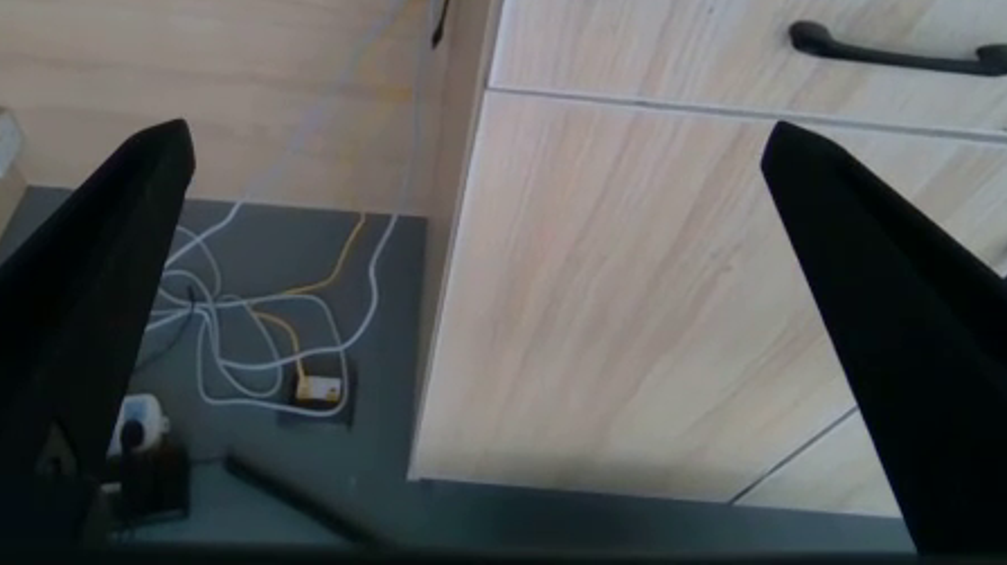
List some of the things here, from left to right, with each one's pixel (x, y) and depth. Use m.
white power strip: [143, 408], 1.069 m
black and white object: [323, 395], 1.118 m

